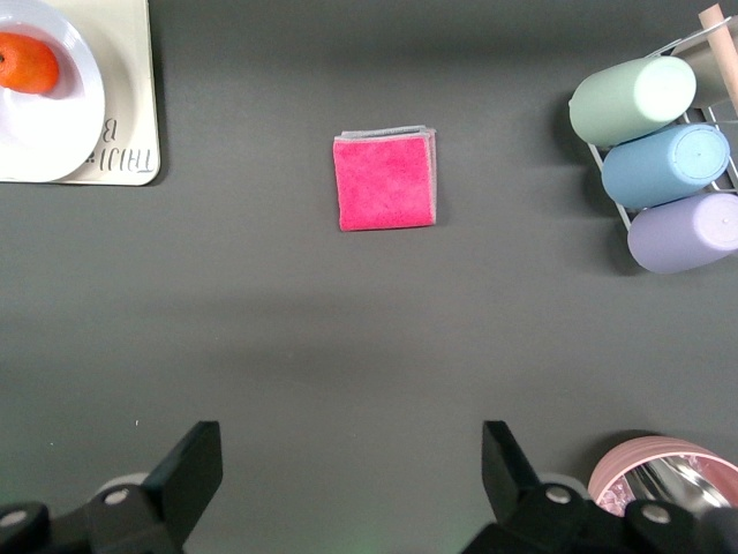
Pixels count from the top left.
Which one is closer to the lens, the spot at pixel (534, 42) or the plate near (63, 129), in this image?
spot at pixel (534, 42)
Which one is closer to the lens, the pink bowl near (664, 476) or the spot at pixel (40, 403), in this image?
pink bowl near (664, 476)
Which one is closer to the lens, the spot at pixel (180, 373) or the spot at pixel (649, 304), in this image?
spot at pixel (649, 304)
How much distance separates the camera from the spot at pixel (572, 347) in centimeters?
58.7
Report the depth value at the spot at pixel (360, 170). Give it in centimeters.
55.3
